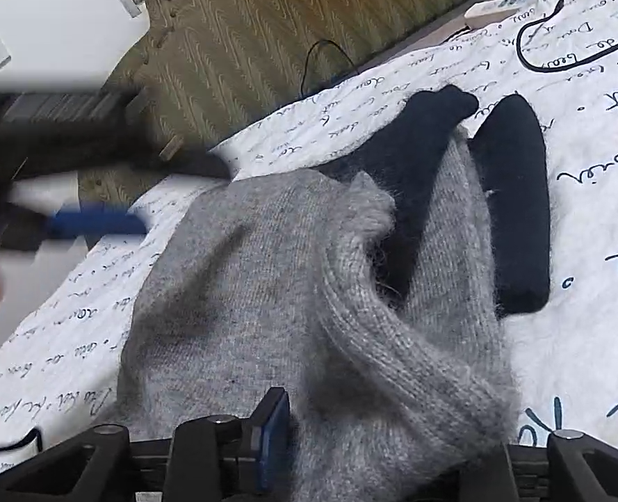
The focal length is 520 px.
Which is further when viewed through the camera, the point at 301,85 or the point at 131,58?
the point at 301,85

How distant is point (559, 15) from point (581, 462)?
20.57 inches

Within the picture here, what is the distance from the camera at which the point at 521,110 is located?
242 mm

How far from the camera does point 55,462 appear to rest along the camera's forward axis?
7.8 cm

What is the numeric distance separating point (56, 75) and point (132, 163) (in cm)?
102.1

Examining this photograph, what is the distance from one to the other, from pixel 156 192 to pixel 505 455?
84.6cm

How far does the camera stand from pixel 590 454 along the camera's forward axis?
76 millimetres

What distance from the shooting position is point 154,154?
0.177 m

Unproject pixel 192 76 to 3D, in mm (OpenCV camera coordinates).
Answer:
(-252, -375, 1050)

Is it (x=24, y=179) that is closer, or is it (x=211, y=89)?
(x=24, y=179)

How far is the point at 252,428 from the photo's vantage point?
3.87 inches

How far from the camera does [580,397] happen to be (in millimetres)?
121

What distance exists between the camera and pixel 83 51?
1.005 meters

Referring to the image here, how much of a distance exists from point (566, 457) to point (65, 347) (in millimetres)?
471

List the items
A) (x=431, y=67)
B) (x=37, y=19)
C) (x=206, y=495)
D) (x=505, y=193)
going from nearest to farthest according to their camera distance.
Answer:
(x=206, y=495), (x=505, y=193), (x=431, y=67), (x=37, y=19)

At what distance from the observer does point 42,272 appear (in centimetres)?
103.8

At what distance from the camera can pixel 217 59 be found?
106.1 centimetres

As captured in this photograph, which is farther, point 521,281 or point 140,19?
point 140,19

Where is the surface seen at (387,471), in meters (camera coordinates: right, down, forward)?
(0.014, 0.040, 0.087)

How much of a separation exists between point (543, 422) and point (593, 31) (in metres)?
0.375

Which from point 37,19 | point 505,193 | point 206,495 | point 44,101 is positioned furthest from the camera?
point 37,19

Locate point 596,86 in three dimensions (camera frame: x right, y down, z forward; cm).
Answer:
(17.0, -10.1, 26.5)

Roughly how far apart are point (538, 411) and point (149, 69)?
107.0 cm
